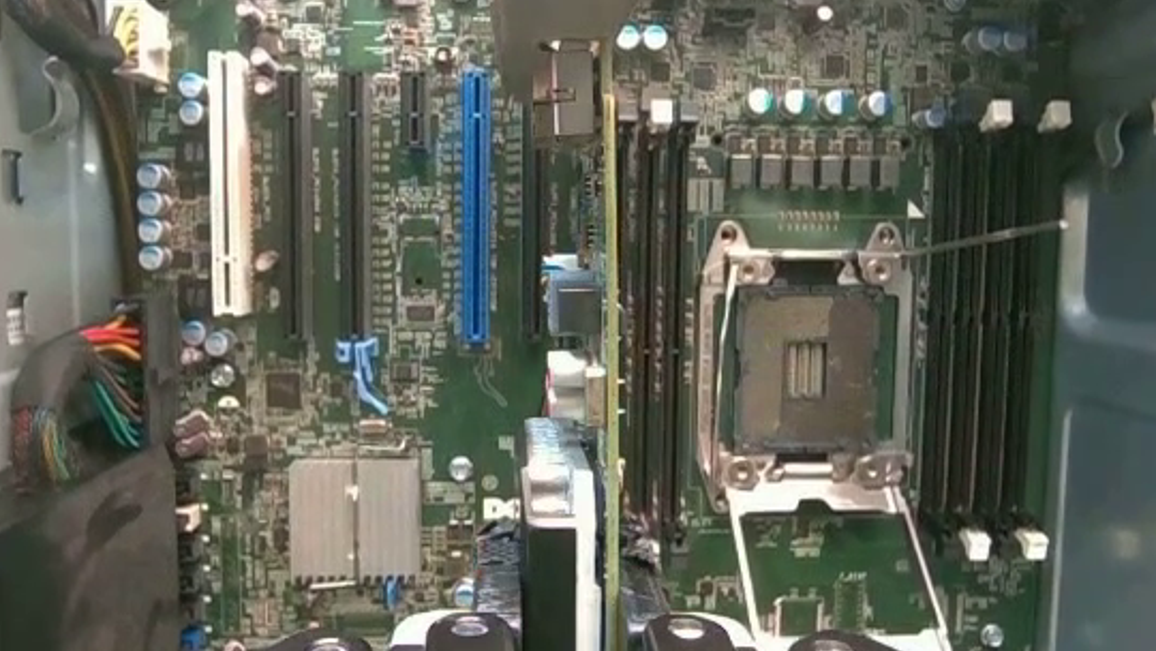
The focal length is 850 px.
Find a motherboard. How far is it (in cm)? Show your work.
Position in the image: (369, 243)
Endpoints: (157, 281), (1052, 293)
Apparent span = sqrt((1052 - 157)**2 + (293 - 281)**2) = 895 px
Actual span ~ 31.4 cm
Distance = focal length * actual span / apparent span = 850 * 31.4 / 895 = 29.8 cm
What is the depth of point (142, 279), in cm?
28.5
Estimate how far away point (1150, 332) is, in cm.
25.9
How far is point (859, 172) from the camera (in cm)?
28.8
